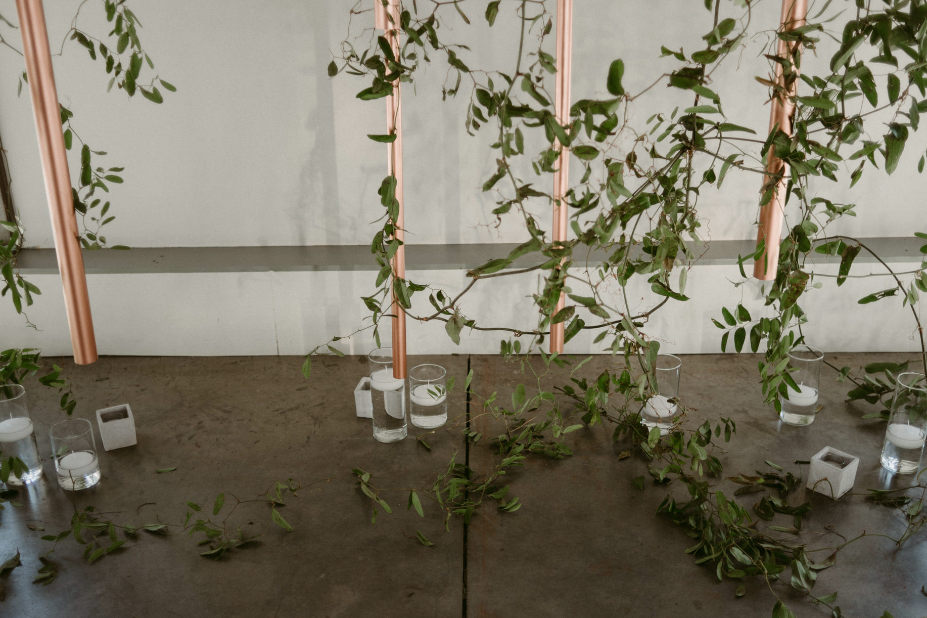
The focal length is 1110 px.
Tell me whether the clear glass tumbler seen at <14, 430> is closer to the camera than point <751, 123>. Yes
Need to know if point <312, 93> is further from the camera than point <133, 552>. Yes
How far into the scene is the tall glass cylinder seen at <908, 422>, counting from the camera? No need to be exact. Roughly 2.0 m
Let me know the depth of point <148, 165>. No need to be exact. Roughly 2.7 m
Straight-line distance, point <751, 123> to the clear glass tumbler seen at <14, 430>? No need to be exact. Roughly 1.8 m
